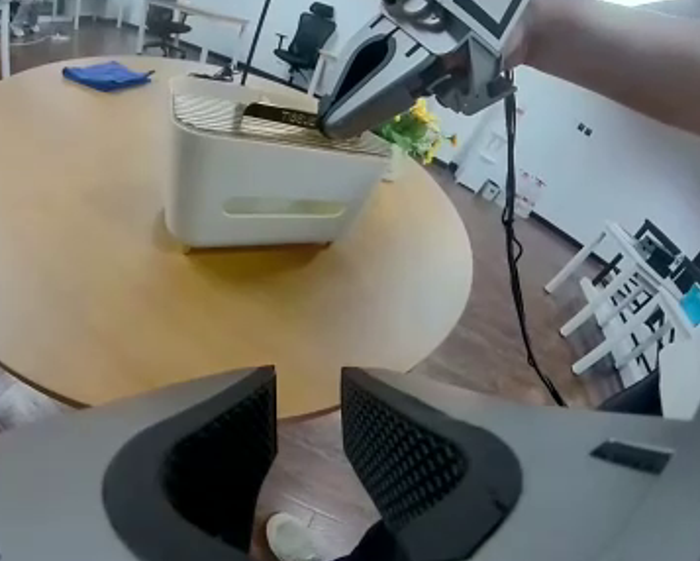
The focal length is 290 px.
<question>If you stretched a string from the surface at (x=546, y=220) straight to the white box at pixel (x=267, y=189), how long would it be?</question>
<answer>It comes to 445.7cm.</answer>
<question>Which of the two, the surface at (x=259, y=269) or the white box at pixel (x=267, y=189), is further from the camera?</question>
<answer>The surface at (x=259, y=269) is deeper.</answer>
<question>Please report the distance between the lens and the round table at pixel (x=63, y=275).</question>
<answer>It's roughly 17.5cm from the lens.</answer>
<question>So how far away from us is the surface at (x=350, y=120) in this picture?</question>
<answer>Close to 20.0cm.</answer>
<question>How much further from the lens than the surface at (x=93, y=257) is the surface at (x=581, y=157)?</question>
<answer>The surface at (x=581, y=157) is farther by 288.8cm.</answer>
